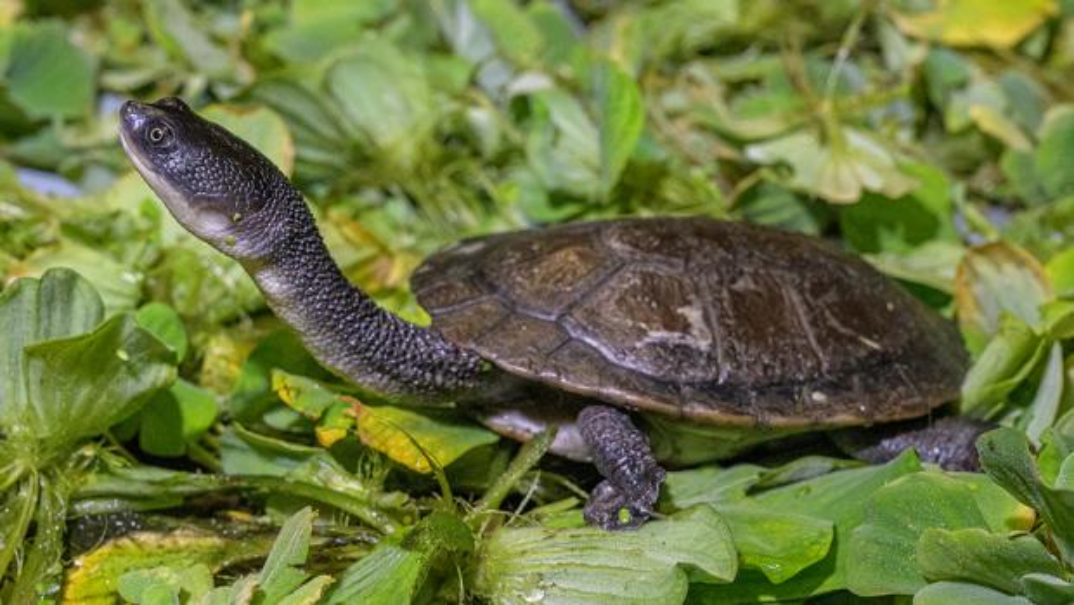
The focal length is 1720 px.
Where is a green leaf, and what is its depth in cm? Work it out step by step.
Position in the image: (908, 524)
Edges: (847, 572), (979, 484)
Apparent span = sqrt((979 - 847)^2 + (572 - 484)^2) = 159 px
Real span: about 5.0 cm
Distance from the camera = focal length * real span / apparent span = 1720 * 5.0 / 159 = 54.1 cm
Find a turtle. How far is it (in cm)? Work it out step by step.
Position in the image: (584, 326)
Edges: (127, 153), (979, 430)
Apparent span = sqrt((979 - 127)^2 + (430 - 153)^2) = 896 px
Real span: about 31.8 cm
Distance from the camera = focal length * real span / apparent span = 1720 * 31.8 / 896 = 61.0 cm
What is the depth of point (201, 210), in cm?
56.8
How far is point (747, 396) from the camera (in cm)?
60.2
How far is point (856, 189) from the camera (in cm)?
72.3
